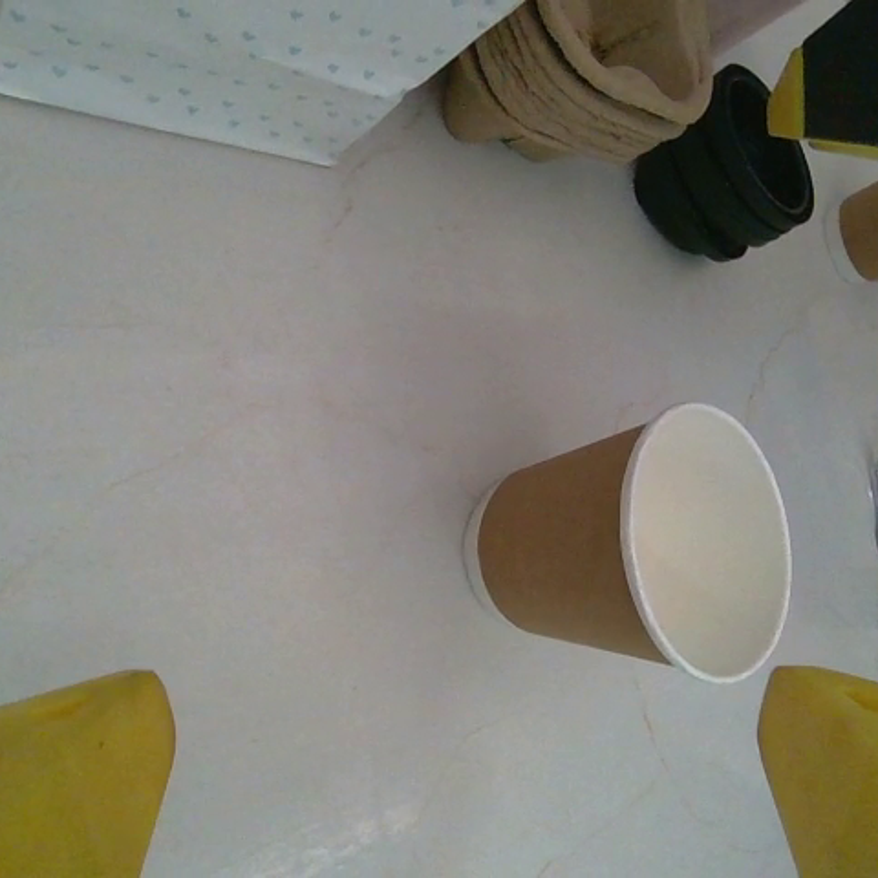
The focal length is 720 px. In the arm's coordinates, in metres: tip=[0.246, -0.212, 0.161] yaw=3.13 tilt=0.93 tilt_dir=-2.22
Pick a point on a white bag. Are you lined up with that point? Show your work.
White bag: pixel (282, 77)
Going straight down, the gripper lands at: (146, 663)
Gap right in the picture ≈ 0.009 m
Gap up in the picture ≈ 0.167 m
Picture right, in the arm's axes = (cos(yaw), sin(yaw)) = (cos(3.13), sin(3.13)) = (-1.000, 0.012)
Picture up, in the arm's axes = (-sin(yaw), cos(yaw)) = (-0.012, -1.000)
Move = gap right × picture right + gap up × picture up = 0.009 × (-1.000, 0.012) + 0.167 × (-0.012, -1.000) = (-0.011, -0.167) m
New position = tip + move = (0.246, -0.212) + (-0.011, -0.167) = (0.235, -0.379) m
Length of the move = √((-0.011)² + (-0.167)²) = 0.167 m
Lined up (within 0.02 m)? 0.167 ≥ 0.02, so no
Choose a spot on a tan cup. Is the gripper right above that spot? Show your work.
Tan cup: pixel (600, 513)
Going straight down, the gripper lands at: (146, 663)
Gap right in the picture ≈ 0.104 m
Gap up in the picture ≈ 0.041 m
Picture right, in the arm's axes = (cos(yaw), sin(yaw)) = (cos(3.13), sin(3.13)) = (-1.000, 0.012)
Picture up, in the arm's axes = (-sin(yaw), cos(yaw)) = (-0.012, -1.000)
Move = gap right × picture right + gap up × picture up = 0.104 × (-1.000, 0.012) + 0.041 × (-0.012, -1.000) = (-0.104, -0.040) m
New position = tip + move = (0.246, -0.212) + (-0.104, -0.040) = (0.142, -0.252) m
Length of the move = √((-0.104)² + (-0.040)²) = 0.111 m
Lined up (within 0.02 m)? 0.111 ≥ 0.02, so no
